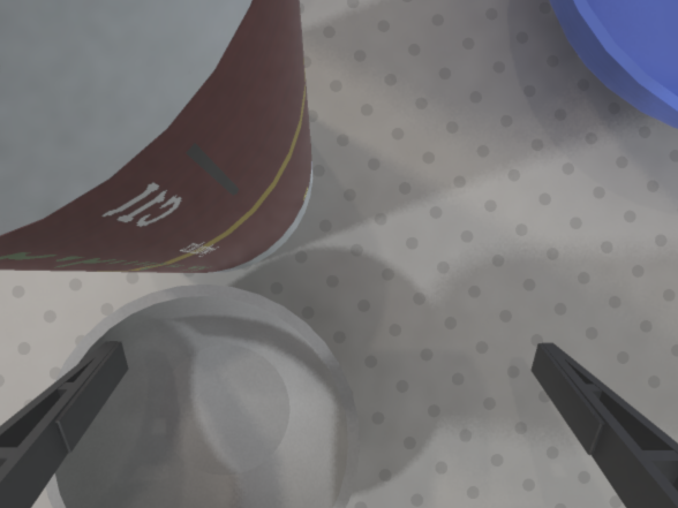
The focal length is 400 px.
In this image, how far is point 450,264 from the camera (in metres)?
0.136

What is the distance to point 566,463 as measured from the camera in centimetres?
13.4

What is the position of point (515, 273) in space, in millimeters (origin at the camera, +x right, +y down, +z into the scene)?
(59, 7, 137)

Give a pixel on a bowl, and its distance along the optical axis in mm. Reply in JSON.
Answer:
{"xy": [211, 425], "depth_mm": 126}

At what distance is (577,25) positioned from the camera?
0.350 feet

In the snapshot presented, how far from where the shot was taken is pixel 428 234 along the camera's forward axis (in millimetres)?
136

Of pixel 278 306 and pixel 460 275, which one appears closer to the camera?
pixel 278 306

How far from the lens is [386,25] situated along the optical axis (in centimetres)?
14.0

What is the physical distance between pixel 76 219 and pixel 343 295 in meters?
0.105

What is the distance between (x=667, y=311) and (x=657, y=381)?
0.078 ft

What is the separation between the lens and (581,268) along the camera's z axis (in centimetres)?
13.8

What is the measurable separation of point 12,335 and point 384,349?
0.122 m

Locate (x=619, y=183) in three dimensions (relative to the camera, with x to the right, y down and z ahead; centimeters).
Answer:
(9.5, -2.4, 14.0)

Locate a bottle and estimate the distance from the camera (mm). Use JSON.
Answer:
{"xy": [130, 127], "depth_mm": 28}

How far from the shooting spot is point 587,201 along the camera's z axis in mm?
139

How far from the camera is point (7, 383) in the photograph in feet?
0.419

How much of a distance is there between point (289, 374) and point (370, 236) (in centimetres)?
5.2

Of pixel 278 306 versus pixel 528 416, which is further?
pixel 528 416

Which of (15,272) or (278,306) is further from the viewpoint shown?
(15,272)
